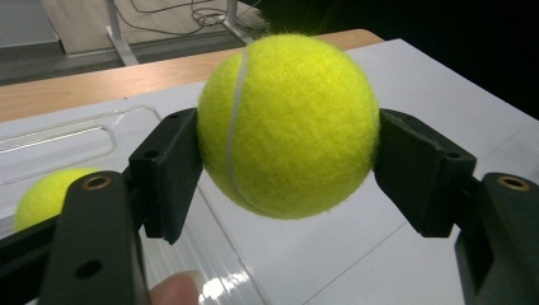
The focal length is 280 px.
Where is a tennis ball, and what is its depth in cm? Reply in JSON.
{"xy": [289, 125], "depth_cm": 8.4}
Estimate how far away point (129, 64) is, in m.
1.46
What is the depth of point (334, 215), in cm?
27.5
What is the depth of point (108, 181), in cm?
7.3
